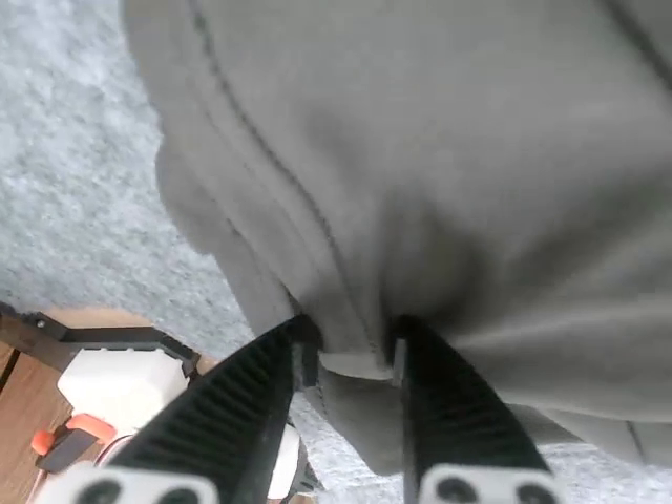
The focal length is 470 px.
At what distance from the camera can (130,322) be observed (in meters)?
0.170

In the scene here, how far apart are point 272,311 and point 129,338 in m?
0.074

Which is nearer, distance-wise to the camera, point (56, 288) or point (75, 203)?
point (75, 203)

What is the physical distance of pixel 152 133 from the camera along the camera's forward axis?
10.1 centimetres

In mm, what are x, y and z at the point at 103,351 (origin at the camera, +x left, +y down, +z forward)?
(95, 38, 185)

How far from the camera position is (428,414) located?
0.091 m

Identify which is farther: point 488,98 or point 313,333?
point 313,333

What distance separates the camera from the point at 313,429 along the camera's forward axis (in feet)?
0.598

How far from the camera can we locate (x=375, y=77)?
7.8cm

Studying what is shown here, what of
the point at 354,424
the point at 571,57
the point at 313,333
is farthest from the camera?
the point at 354,424

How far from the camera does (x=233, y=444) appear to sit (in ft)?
0.287

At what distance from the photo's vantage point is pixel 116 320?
6.75 inches

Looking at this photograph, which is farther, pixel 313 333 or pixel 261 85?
pixel 313 333

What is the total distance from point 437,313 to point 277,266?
41 millimetres

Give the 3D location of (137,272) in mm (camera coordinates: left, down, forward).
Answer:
(63, 6, 143)

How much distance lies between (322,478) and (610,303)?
16.9cm

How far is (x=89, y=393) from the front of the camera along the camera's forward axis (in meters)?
0.182

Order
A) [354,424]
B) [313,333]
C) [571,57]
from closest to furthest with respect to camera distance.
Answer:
1. [571,57]
2. [313,333]
3. [354,424]

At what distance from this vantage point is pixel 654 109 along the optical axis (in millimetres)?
69

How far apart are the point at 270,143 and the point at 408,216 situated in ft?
0.104

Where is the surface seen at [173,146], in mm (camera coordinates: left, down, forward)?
(37, -23, 102)

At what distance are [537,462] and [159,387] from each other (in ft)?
0.438

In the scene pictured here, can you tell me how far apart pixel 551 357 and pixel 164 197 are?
0.099 metres
